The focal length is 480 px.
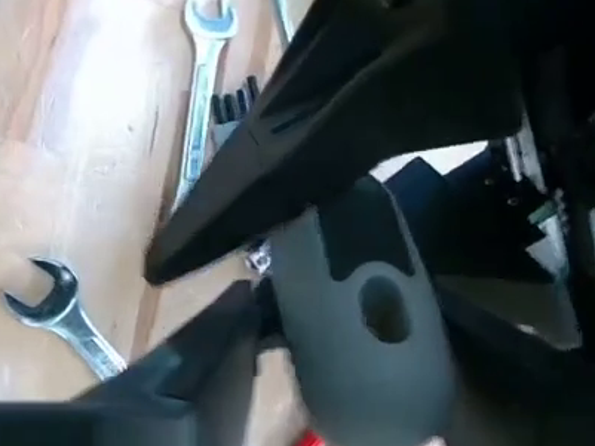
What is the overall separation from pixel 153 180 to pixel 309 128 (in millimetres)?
162

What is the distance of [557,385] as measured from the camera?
0.06m

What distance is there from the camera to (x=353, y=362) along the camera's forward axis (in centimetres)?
8.3

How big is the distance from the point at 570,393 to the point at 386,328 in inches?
1.33

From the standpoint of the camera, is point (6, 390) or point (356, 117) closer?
point (356, 117)

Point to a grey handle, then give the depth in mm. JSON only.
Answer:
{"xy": [365, 305], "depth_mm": 89}

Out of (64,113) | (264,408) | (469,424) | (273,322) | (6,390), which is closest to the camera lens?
(469,424)

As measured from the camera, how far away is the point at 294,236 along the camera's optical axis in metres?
0.10

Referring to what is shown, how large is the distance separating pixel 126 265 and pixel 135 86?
88 mm

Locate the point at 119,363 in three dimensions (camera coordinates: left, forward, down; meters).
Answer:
(0.082, 0.219, 0.065)

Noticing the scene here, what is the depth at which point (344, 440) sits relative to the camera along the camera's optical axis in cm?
8.1

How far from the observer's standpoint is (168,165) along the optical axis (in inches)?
9.41

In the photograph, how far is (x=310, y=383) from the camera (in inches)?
3.37

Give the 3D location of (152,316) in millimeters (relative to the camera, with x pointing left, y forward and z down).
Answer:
(69, 229, 45)

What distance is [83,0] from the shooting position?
0.23 m

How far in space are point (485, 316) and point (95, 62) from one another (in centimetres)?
21.5

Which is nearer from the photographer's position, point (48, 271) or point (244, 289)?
point (244, 289)

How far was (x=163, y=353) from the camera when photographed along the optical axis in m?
0.07
